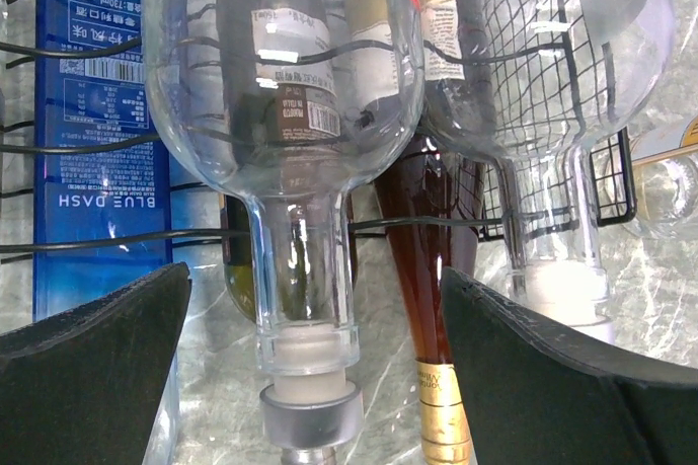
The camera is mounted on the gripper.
**In order to align with the wine bottle at (429, 185), should the arm translate left or right?**
Right.

**Along the gripper's forward direction, how far do the fingertips have left to the wine bottle at (429, 185) (centimetres)? A rough figure will do. Say it as you would aloud.**
Ten centimetres.

